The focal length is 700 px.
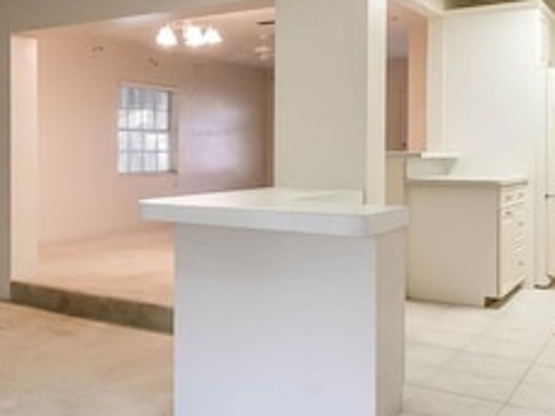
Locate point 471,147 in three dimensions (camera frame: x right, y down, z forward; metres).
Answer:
(1.52, -0.52, 5.82)

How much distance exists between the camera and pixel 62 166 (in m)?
7.58

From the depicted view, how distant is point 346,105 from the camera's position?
404 centimetres

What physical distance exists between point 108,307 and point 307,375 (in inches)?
98.7

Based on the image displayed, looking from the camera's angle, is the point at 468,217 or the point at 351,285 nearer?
the point at 351,285

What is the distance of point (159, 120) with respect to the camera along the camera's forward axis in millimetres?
9183

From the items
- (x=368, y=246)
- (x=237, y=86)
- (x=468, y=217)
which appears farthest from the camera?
(x=237, y=86)

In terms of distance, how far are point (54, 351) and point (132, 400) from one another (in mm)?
983

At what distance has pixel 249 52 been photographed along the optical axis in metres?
9.45

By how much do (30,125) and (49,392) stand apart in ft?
8.99

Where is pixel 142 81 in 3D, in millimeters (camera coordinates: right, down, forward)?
(-1737, -1623, 8651)

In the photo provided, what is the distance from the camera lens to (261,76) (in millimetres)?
11295

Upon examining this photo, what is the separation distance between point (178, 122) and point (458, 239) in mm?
5130

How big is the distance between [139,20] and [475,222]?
2.76 meters

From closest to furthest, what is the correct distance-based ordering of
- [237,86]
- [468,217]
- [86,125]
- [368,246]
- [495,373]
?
1. [368,246]
2. [495,373]
3. [468,217]
4. [86,125]
5. [237,86]

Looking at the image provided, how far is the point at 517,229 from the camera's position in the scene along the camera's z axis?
5.47 metres

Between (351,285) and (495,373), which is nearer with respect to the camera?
(351,285)

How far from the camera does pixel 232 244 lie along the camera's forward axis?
120 inches

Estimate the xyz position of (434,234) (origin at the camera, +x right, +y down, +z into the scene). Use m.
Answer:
(1.09, 0.16, 5.24)

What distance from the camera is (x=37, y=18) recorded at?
5.16 metres

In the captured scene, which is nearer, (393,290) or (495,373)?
(393,290)

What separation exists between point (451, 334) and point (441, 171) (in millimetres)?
1685

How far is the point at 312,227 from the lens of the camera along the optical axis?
2550 millimetres
